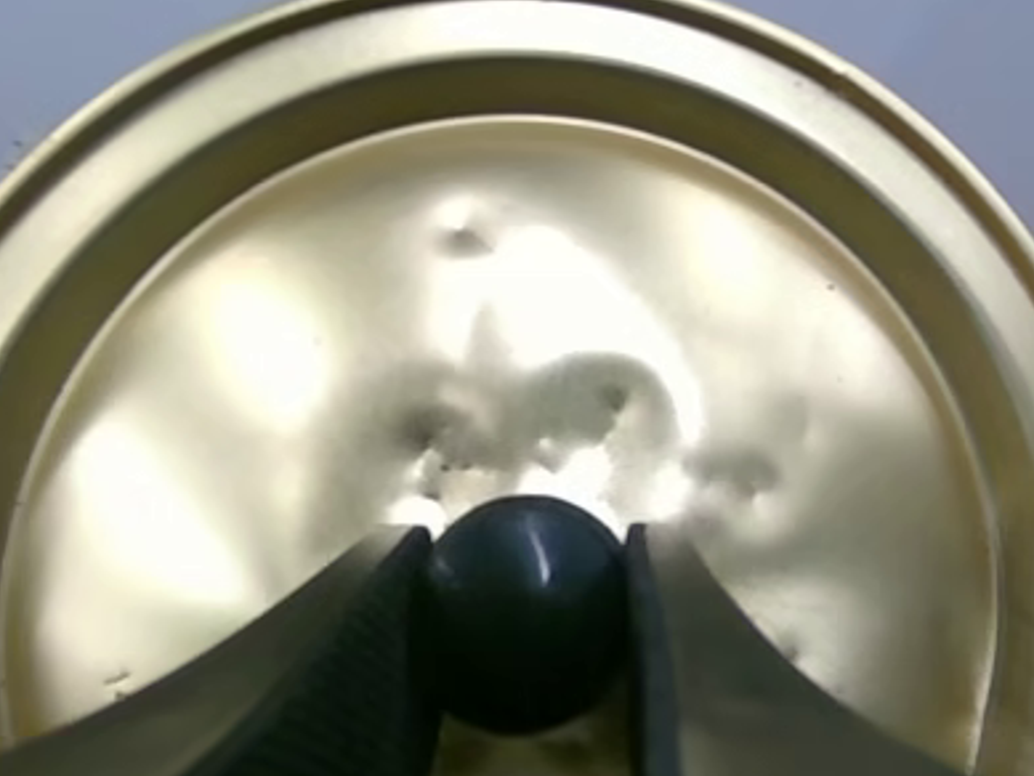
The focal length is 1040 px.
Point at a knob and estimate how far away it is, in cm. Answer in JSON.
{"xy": [524, 591], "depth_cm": 11.5}
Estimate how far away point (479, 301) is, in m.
0.147
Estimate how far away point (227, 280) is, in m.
0.145
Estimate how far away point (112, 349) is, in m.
0.142
